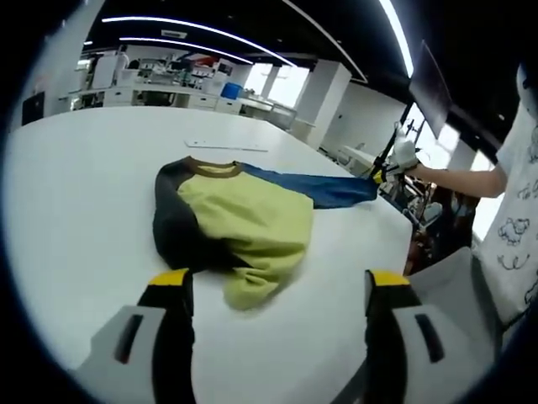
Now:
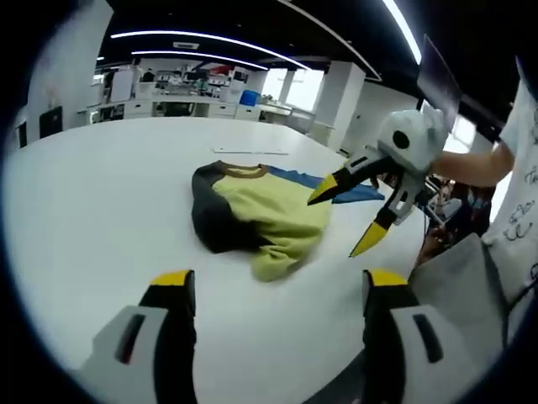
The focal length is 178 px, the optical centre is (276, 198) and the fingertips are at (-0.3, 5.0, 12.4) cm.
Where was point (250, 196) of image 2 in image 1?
[220, 204]
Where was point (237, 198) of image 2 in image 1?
[205, 207]
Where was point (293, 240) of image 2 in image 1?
[273, 260]
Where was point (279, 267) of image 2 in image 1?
[257, 294]
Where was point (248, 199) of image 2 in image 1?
[218, 209]
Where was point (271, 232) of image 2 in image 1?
[246, 251]
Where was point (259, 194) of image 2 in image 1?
[231, 201]
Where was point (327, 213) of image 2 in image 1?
[309, 222]
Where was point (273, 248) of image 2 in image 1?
[250, 272]
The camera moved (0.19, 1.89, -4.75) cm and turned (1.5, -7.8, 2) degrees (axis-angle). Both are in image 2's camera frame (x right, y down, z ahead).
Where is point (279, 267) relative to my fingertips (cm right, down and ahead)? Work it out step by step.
Match in image 1: (257, 294)
Lens distortion: too large to triangulate
Depth ≈ 21.2 cm
Right of the camera ≈ 0.4 cm
Down from the camera ≈ 8.7 cm
From the fingertips = (right, down, depth) − fingertips = (0.4, 8.7, 21.2) − (-0.3, 5.0, 12.4) = (0.7, 3.7, 8.8) cm
Between the fingers? no
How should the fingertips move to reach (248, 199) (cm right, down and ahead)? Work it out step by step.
Match in image 1: (218, 209)
Lens distortion: small
Without the rotation = (218, 209) rotated by (-1.5, 7.8, -2) degrees = (244, 215)
Shift in y = 215 − 199 = 16 px
Pixels from centre = 215 − 198 = 17 px
Depth = (focal length × move down − pixels from centre × move ahead) / shift = (178 × 1.89 − 17 × (-4.75)) / 16 = (336.42 − (-80.75)) / 16 = 417.17 / 16 = 26.1 cm
Right of the camera ≈ -4.2 cm
Down from the camera ≈ 0.3 cm
From the fingertips = (right, down, depth) − fingertips = (-4.2, 0.3, 26.1) − (-0.3, 5.0, 12.4) = (-3.9, -4.7, 13.7) cm
Between the fingers? no
